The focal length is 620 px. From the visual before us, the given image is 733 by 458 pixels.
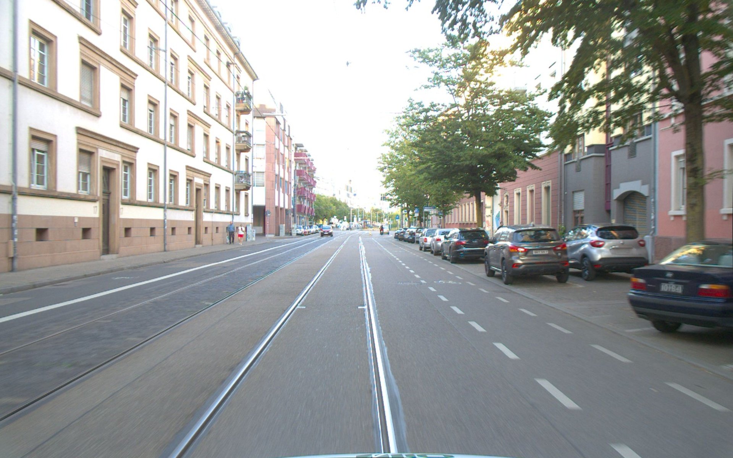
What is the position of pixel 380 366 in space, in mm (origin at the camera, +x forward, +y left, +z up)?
(6880, -83, -1509)

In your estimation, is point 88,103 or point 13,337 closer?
point 13,337

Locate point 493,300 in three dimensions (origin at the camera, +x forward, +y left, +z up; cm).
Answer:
(1363, -268, -158)

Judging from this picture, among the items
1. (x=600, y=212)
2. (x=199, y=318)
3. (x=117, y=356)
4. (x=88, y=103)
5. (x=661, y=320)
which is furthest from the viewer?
(x=600, y=212)

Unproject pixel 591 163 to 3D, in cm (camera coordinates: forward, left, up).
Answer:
(2897, -1028, 275)

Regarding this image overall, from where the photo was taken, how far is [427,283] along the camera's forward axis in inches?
680

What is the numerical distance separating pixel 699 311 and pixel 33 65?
20.7m

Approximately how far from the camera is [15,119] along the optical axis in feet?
60.5

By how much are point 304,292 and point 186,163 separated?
81.6 ft

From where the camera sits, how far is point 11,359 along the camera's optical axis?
705cm

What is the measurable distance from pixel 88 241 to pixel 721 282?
21.9 meters

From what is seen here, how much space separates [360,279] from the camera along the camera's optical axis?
1756 cm

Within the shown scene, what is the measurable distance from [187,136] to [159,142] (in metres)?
5.31

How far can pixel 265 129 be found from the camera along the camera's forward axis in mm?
78890

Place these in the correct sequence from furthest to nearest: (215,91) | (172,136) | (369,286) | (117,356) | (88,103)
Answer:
(215,91), (172,136), (88,103), (369,286), (117,356)

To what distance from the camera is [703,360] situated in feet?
24.6

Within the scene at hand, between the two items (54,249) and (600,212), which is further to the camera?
(600,212)

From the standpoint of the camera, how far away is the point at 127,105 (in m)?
28.2

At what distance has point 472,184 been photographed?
2996 centimetres

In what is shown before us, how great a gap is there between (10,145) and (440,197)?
30.1 m

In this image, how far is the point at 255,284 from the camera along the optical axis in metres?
16.1

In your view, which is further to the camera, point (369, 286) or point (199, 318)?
point (369, 286)

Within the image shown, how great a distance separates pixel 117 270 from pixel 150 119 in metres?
12.0
